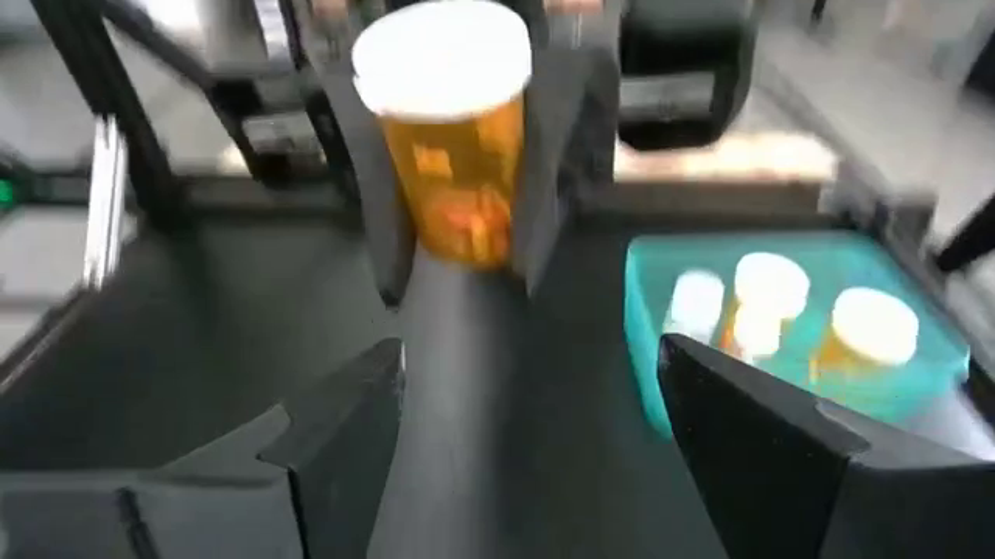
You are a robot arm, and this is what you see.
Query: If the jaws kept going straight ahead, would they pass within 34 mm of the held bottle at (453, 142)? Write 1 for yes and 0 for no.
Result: 0
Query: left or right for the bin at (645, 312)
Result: The answer is right.
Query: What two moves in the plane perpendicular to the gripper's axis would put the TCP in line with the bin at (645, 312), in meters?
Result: You'd move 0.085 m right and 0.081 m down.
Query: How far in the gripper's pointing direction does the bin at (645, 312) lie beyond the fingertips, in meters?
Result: The bin at (645, 312) is 0.199 m ahead.
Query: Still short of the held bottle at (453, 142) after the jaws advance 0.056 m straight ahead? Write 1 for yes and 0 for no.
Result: 0
